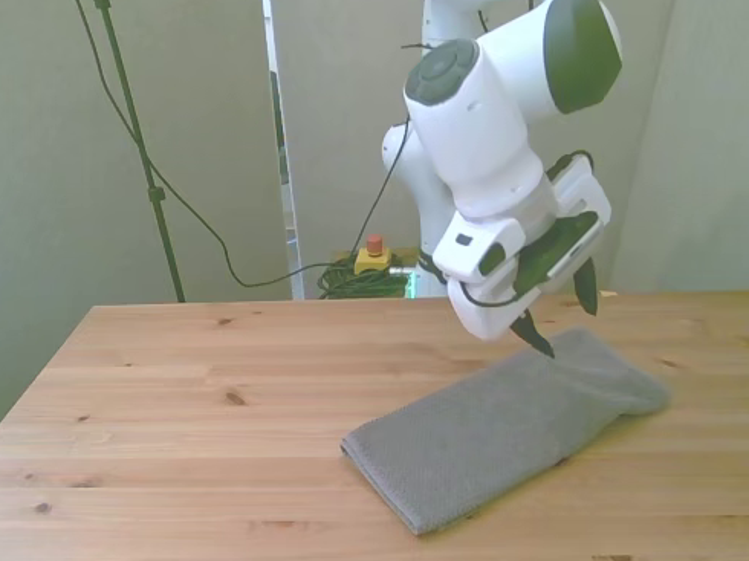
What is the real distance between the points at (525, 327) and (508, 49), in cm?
27.0
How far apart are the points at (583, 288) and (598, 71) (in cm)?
23.1
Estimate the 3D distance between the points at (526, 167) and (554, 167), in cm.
8.0
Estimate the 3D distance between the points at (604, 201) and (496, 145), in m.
0.183
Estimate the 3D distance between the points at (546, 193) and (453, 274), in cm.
11.0
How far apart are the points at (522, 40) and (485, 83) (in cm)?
8.6
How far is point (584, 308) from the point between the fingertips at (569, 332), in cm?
3.3
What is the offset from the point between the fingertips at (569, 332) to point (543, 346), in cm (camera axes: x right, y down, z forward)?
-3.9, 1.6, -2.9
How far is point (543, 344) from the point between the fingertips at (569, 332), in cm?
5.1
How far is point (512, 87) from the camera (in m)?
0.536
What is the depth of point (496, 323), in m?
0.608
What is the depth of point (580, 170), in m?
0.595
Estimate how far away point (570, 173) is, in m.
0.597
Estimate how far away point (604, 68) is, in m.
0.513
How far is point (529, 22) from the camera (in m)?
0.524
